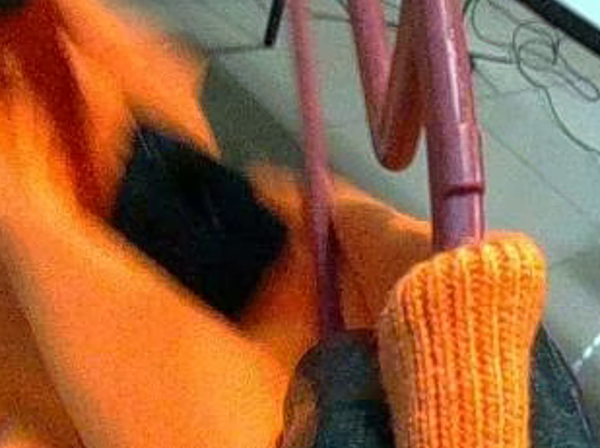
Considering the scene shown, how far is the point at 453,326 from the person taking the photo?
0.06m

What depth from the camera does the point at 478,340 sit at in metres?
0.06

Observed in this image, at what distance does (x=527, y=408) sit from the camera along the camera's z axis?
0.196 feet

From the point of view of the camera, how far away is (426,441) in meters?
0.06

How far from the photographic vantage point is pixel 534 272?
2.37 inches

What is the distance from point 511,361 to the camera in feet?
0.19

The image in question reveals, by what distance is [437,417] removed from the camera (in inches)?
2.30

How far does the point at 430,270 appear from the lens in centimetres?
6.1
